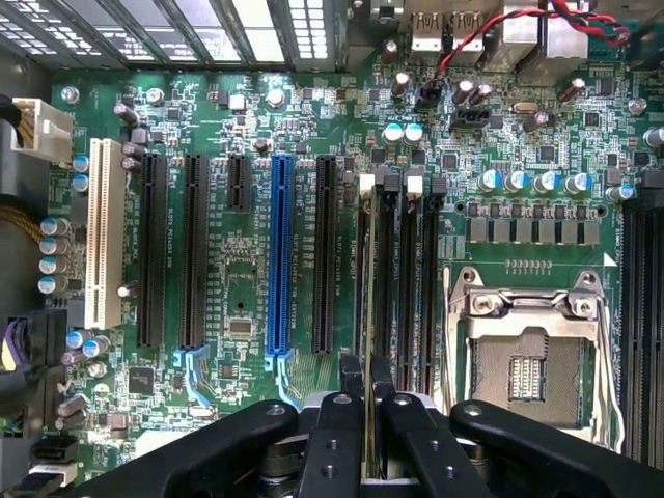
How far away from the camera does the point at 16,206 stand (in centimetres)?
18.2

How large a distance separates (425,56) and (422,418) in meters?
0.155

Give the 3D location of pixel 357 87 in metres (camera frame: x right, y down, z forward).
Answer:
(0.012, -0.079, 0.194)

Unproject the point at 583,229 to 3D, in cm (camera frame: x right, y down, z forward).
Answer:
(11.5, -1.1, 18.5)

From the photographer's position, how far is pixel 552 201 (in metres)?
0.191

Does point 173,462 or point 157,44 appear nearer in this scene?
point 173,462

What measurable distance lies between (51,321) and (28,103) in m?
0.096

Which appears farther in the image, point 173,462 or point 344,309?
point 344,309

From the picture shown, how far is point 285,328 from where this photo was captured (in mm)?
186

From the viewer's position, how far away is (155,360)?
19.5cm

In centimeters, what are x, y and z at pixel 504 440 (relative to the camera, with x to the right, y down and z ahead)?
(4.0, 4.4, 9.4)

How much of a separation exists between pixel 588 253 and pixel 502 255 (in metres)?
0.041

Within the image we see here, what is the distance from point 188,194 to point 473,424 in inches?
5.86

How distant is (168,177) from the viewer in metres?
0.195

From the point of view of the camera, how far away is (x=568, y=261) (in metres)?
0.190

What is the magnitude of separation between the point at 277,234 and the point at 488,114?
11.0 cm

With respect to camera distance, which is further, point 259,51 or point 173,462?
point 259,51

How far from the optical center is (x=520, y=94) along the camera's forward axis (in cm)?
19.2

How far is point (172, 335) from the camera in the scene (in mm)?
195

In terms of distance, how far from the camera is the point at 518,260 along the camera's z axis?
0.191m

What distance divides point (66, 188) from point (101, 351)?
80mm
